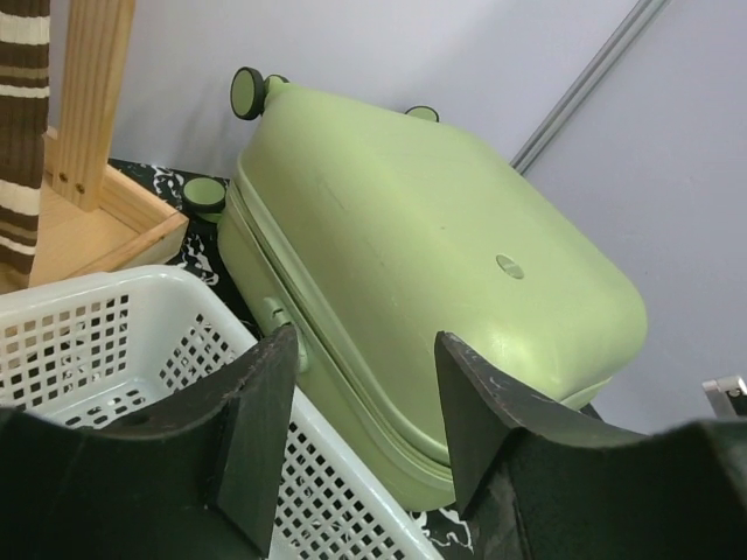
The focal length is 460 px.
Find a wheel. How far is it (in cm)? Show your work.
Location: (248, 86)
Edge pixels: (248, 68), (248, 119)
Span in the image = 119 - 68 = 51 px
Physical span ~ 5.3 cm
Distance from the camera = focal length * physical span / span in the image = 460 * 5.3 / 51 = 47.8 cm
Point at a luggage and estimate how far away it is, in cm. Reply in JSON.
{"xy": [377, 230], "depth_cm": 37.4}
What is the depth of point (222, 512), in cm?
7.4
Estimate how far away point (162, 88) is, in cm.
55.3
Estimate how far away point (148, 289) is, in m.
0.344
